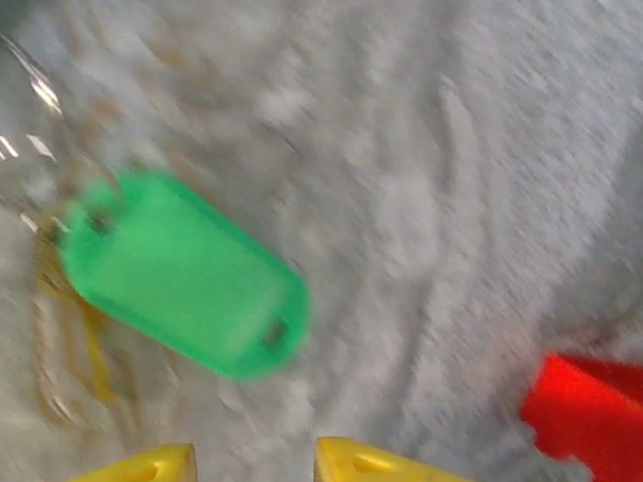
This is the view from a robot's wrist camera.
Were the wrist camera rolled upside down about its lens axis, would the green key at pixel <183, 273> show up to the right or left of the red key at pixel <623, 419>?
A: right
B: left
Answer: A
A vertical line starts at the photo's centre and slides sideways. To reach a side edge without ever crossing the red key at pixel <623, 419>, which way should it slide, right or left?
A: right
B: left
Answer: B
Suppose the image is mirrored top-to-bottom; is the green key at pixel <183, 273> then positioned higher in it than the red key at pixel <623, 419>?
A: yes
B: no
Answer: B
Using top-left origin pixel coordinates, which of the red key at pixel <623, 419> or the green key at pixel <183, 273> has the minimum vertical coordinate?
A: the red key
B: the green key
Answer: B
